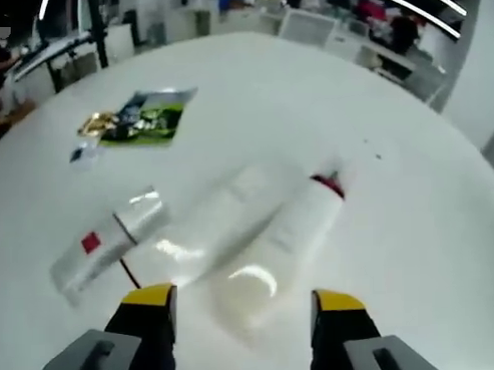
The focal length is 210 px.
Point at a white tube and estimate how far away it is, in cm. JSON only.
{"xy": [195, 242], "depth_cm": 14.7}
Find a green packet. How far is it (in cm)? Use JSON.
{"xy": [148, 120], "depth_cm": 27.1}
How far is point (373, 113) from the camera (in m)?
0.349
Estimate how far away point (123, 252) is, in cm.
13.9
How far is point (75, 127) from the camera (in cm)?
26.9
